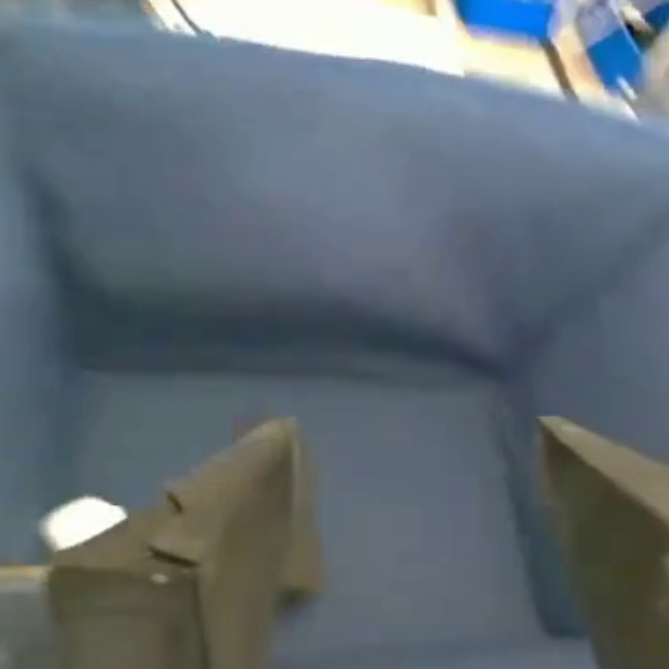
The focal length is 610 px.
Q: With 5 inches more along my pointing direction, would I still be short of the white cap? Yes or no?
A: Yes.
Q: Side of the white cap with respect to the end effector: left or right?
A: Left.
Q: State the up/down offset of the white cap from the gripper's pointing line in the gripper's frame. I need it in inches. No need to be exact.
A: 7 inches down.
